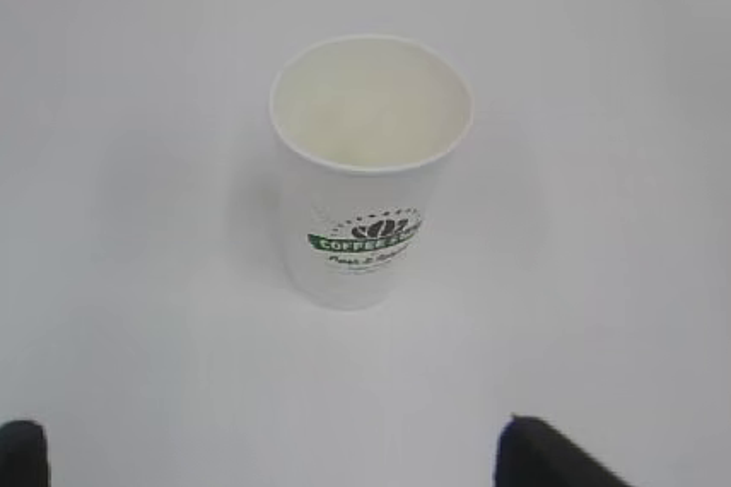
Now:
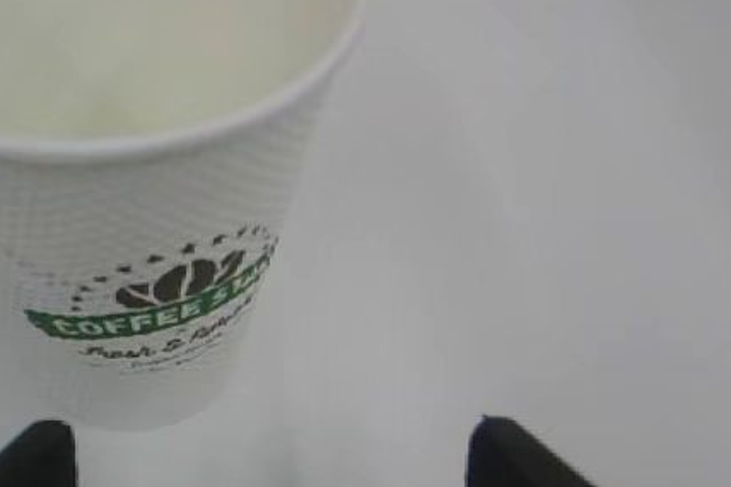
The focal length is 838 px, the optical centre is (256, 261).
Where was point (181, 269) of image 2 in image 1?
[381, 222]
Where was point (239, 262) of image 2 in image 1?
[405, 225]
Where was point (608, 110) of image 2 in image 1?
[640, 174]
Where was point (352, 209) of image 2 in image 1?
[467, 215]
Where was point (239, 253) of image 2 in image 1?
[406, 220]
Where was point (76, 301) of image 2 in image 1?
[334, 231]
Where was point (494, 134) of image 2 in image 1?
[562, 181]
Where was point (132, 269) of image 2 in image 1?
[362, 219]
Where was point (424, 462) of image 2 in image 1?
[485, 346]
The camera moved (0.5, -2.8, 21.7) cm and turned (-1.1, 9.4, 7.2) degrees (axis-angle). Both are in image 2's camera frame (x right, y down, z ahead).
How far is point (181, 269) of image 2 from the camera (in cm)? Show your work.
In image 1: (381, 222)
Lens distortion: small
Corrected for the turn = (381, 222) rotated by (1.1, -9.4, -7.2) degrees = (236, 200)
Parallax in y = 200 − 269 = -69 px
Pixels from centre = 200 − 261 = -61 px
Depth = (focal length × move down − pixels from centre × move ahead) / parallax = (838 × (-2.8) − (-61) × 21.7) / (-69) = (-2346.4 − (-1323.7)) / (-69) = -1022.7 / (-69) = 14.8 cm
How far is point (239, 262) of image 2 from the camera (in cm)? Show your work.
In image 1: (405, 225)
Lens distortion: small
Corrected for the turn = (405, 225) rotated by (1.1, -9.4, -7.2) degrees = (260, 200)
Parallax in y = 200 − 262 = -62 px
Pixels from centre = 200 − 261 = -61 px
Depth = (focal length × move down − pixels from centre × move ahead) / parallax = (838 × (-2.8) − (-61) × 21.7) / (-62) = (-2346.4 − (-1323.7)) / (-62) = -1022.7 / (-62) = 16.5 cm
